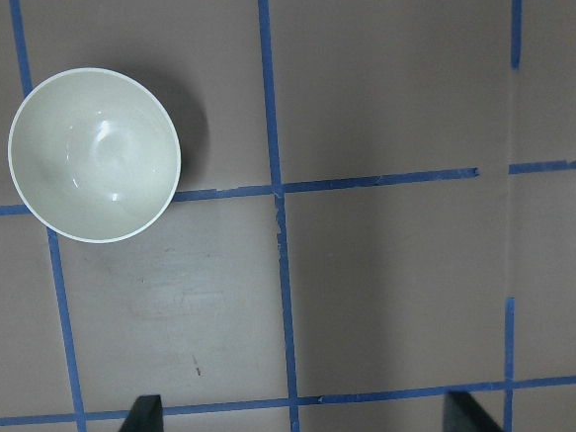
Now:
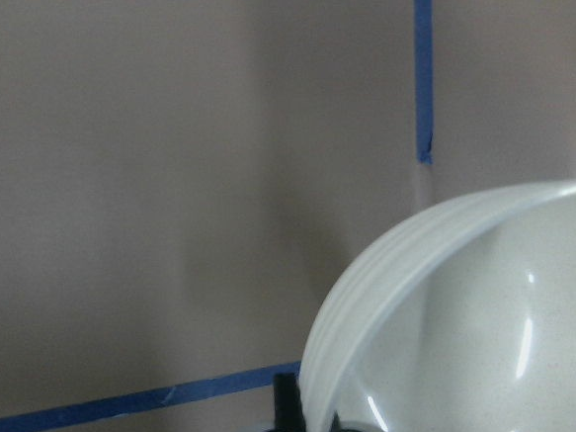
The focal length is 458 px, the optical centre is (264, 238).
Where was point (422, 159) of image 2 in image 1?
[514, 67]
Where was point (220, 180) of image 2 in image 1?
[409, 76]
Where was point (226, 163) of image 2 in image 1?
[412, 68]
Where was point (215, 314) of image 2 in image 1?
[402, 142]
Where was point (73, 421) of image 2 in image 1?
[334, 187]
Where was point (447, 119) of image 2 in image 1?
[529, 46]
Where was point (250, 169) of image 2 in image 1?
[423, 71]
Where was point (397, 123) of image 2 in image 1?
[501, 48]
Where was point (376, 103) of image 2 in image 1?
[490, 38]
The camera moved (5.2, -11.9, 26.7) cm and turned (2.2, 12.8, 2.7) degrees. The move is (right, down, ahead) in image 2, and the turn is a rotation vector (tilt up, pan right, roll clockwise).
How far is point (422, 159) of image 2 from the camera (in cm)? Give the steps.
Match in image 1: (514, 67)
Lens distortion: small
With the camera's turn undone = (514, 67) rotated by (-2.2, -12.8, -2.7) degrees = (385, 92)
Shift in y = 92 − 159 = -67 px
Pixels from centre = 92 − 238 = -146 px
Depth = (focal length × move down − pixels from centre × move ahead) / shift = (458 × (-11.9) − (-146) × 26.7) / (-67) = (-5450.2 − (-3898.2)) / (-67) = -1552 / (-67) = 23.2 cm
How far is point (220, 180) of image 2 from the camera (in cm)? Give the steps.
Match in image 1: (409, 76)
Lens distortion: small
With the camera's turn undone = (409, 76) rotated by (-2.2, -12.8, -2.7) degrees = (294, 98)
Shift in y = 98 − 180 = -82 px
Pixels from centre = 98 − 238 = -140 px
Depth = (focal length × move down − pixels from centre × move ahead) / shift = (458 × (-11.9) − (-140) × 26.7) / (-82) = (-5450.2 − (-3738)) / (-82) = -1712.2 / (-82) = 20.9 cm
